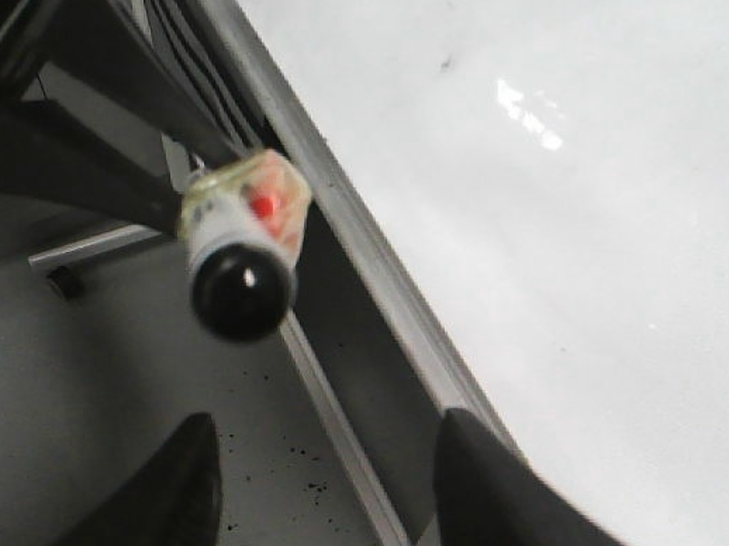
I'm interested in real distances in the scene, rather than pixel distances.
(1) For the log: distance between point (x=356, y=113) and point (x=73, y=339)?
Solution: about 1067 millimetres
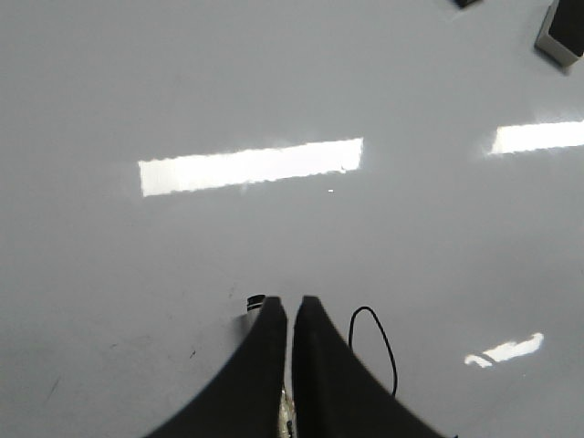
(2) For the log: distance between point (x=480, y=330) and point (x=408, y=369)?
Solution: about 75 millimetres
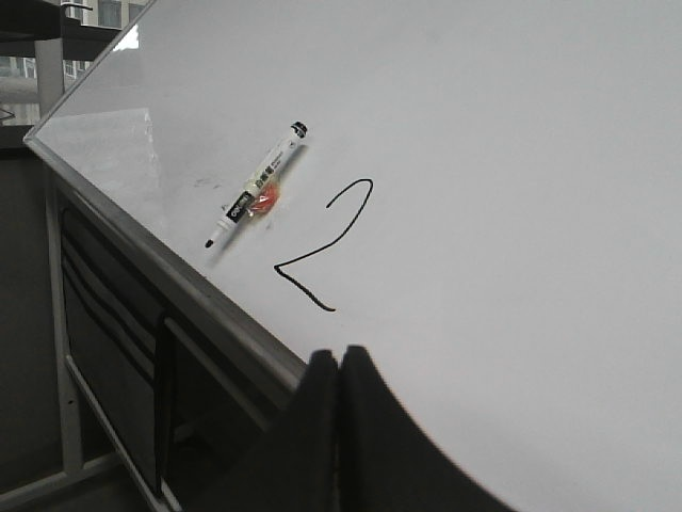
(3) For the log: distance between point (x=217, y=136) and point (x=426, y=458)?
Solution: about 541 millimetres
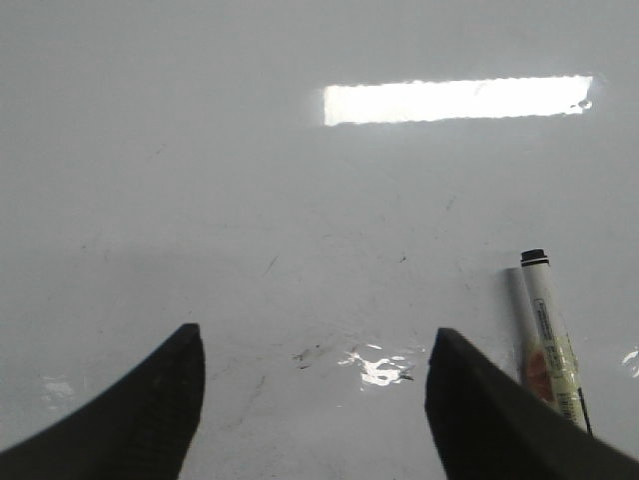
(4) For the log: distance between point (x=505, y=41) and point (x=297, y=65)?
Solution: about 146 millimetres
